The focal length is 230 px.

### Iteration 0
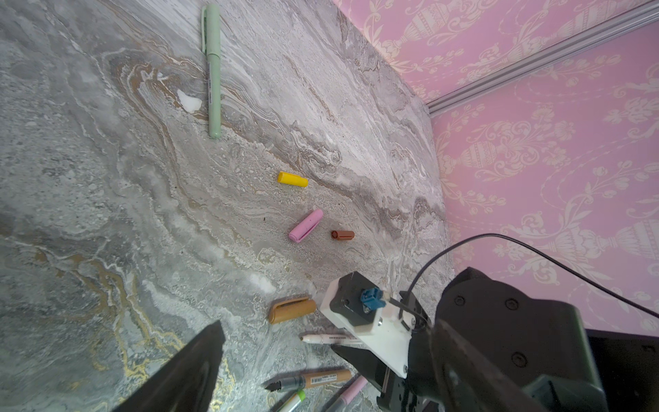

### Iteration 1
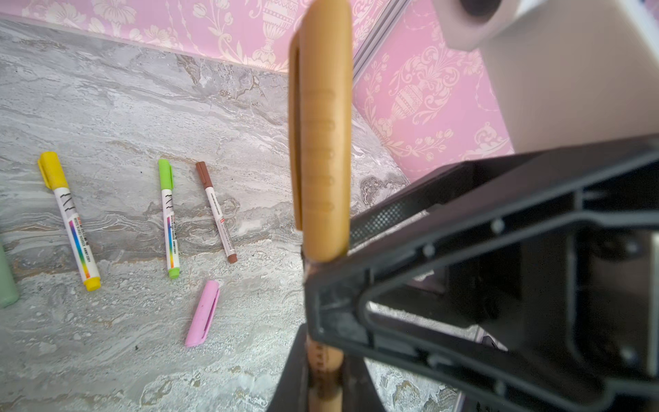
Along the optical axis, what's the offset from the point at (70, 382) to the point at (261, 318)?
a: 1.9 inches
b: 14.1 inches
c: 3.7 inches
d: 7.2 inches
c
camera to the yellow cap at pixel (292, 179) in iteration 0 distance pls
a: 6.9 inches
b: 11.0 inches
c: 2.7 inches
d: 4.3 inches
b
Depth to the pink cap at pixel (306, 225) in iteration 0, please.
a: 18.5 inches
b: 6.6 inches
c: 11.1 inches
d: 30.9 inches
c
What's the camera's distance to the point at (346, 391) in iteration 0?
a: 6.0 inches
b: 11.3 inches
b
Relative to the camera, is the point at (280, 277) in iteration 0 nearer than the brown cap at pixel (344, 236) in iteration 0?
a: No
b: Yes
b
